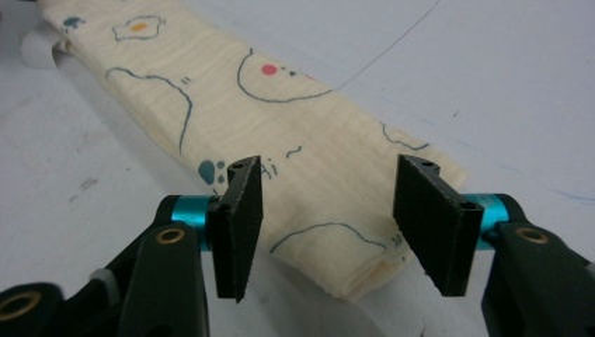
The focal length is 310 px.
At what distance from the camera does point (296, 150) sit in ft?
0.405

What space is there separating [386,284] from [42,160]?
0.187 metres

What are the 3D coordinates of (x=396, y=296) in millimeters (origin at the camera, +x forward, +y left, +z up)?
(108, -35, -46)

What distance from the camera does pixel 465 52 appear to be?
0.549 ft

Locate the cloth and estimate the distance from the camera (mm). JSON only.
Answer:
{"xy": [232, 90], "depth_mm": 145}

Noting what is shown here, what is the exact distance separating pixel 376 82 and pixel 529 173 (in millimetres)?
82

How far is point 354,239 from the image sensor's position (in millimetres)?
92

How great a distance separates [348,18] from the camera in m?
0.197

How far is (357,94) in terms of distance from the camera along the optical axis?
16.1cm

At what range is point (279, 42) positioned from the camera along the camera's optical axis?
0.634 feet

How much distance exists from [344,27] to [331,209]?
0.138m

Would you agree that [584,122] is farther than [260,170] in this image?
Yes

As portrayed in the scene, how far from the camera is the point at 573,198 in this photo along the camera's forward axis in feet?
0.389

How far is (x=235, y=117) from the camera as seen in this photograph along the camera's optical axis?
0.135m

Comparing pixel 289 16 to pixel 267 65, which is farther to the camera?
pixel 289 16

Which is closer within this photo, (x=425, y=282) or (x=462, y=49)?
(x=425, y=282)

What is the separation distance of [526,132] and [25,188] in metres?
0.247

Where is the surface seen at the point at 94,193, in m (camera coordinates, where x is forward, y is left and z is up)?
(0.150, 0.100, -0.012)
